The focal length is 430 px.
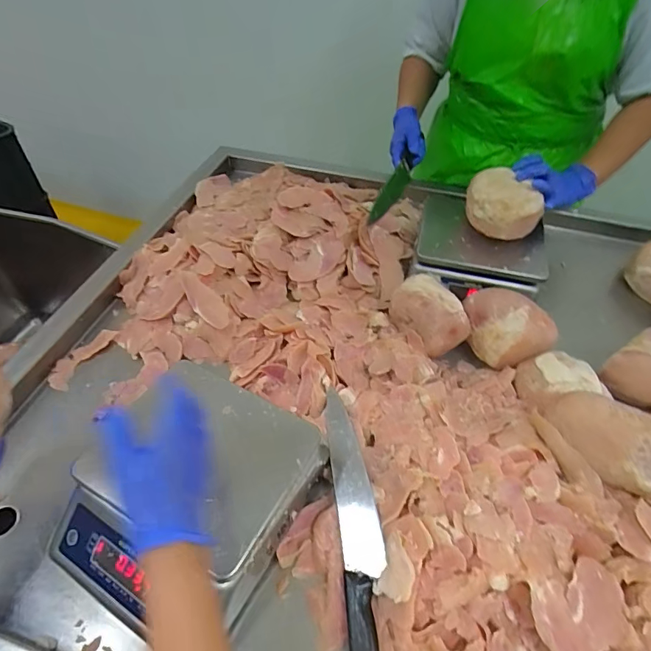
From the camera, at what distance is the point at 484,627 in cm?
45.3

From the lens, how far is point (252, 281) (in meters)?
0.791

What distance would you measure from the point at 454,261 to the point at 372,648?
1.896 feet

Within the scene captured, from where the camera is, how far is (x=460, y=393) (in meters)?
0.654

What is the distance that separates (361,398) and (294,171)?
26.90 inches

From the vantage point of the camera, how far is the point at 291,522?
20.28 inches

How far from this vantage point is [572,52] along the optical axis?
30.24 inches

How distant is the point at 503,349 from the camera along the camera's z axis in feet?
2.207

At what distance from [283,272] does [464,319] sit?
0.338 metres

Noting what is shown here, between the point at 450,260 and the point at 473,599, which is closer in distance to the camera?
the point at 473,599

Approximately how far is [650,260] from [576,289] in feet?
0.438

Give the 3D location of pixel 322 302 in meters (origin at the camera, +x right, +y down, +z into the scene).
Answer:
(-0.006, -0.042, 0.776)

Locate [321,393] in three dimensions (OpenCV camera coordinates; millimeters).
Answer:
(-6, 99, 625)

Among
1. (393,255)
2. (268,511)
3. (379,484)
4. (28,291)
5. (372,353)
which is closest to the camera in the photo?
(268,511)

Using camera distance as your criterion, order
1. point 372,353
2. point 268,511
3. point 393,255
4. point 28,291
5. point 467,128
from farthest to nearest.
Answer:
point 28,291
point 467,128
point 393,255
point 372,353
point 268,511

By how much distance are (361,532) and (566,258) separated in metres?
0.741

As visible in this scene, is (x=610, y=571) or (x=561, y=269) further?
(x=561, y=269)

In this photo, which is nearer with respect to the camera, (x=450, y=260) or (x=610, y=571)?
(x=610, y=571)

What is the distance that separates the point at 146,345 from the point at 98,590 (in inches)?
14.08

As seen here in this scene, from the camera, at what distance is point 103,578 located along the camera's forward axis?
0.462 m

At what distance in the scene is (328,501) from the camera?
55.5cm

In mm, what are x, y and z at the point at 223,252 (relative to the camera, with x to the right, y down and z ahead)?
(-183, -131, 769)

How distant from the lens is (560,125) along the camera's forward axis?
87.3 centimetres
